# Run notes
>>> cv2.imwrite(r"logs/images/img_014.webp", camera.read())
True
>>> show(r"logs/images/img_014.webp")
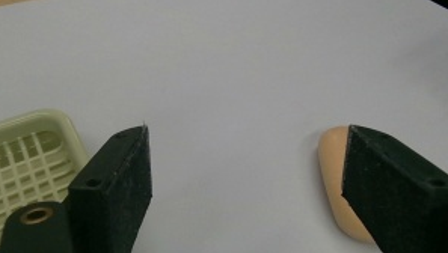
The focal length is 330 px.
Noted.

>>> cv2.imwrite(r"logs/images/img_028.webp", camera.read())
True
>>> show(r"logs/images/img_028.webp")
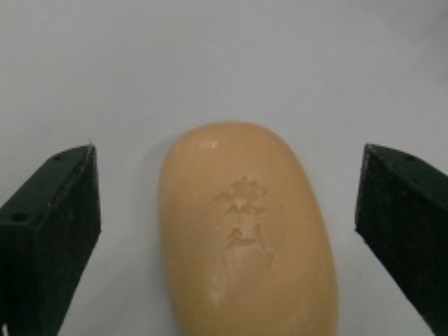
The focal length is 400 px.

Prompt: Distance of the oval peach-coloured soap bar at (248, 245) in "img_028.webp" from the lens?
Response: 13.2 cm

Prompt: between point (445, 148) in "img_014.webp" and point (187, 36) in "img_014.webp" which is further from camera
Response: point (187, 36) in "img_014.webp"

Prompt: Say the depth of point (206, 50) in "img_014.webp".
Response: 33.5 cm

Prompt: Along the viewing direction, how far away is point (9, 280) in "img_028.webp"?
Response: 6.5 cm

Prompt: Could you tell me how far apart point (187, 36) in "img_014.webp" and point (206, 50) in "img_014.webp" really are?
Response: 2.9 cm

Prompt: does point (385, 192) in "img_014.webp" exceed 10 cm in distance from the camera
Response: no

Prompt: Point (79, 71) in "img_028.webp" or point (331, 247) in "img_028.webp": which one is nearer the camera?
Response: point (331, 247) in "img_028.webp"

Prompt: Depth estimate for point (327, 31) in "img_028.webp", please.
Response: 21.8 cm

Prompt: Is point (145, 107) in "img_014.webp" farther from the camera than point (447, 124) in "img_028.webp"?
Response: yes

